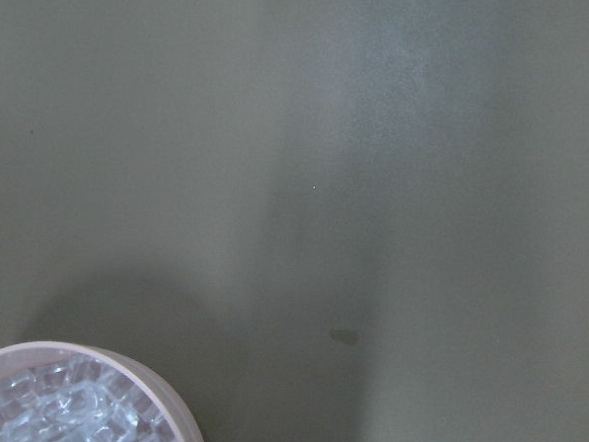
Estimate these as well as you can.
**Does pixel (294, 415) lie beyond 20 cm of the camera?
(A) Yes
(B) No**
(A)

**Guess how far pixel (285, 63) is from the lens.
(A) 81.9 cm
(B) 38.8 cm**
(B)

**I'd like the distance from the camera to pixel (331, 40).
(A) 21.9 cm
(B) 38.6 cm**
(B)

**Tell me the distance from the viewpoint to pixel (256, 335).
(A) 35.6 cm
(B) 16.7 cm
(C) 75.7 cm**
(A)

